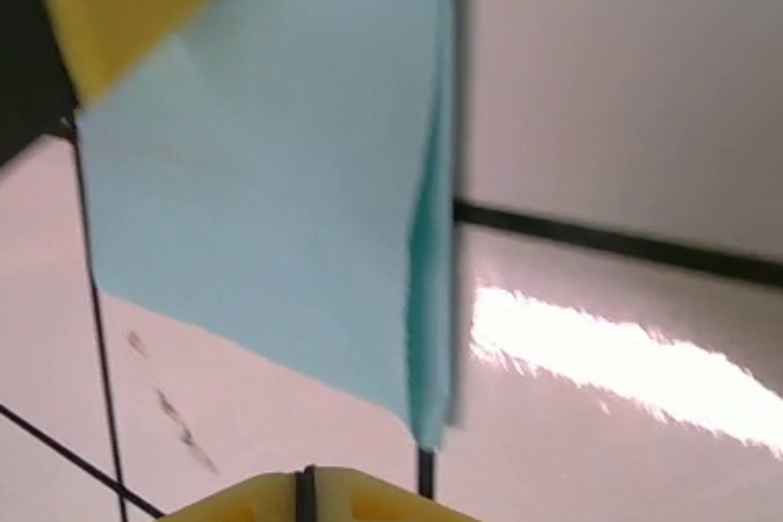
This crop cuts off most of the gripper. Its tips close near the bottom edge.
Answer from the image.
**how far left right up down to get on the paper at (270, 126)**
6 millimeters left and 21 millimeters up.

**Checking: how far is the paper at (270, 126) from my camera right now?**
I'd say 148 millimeters.

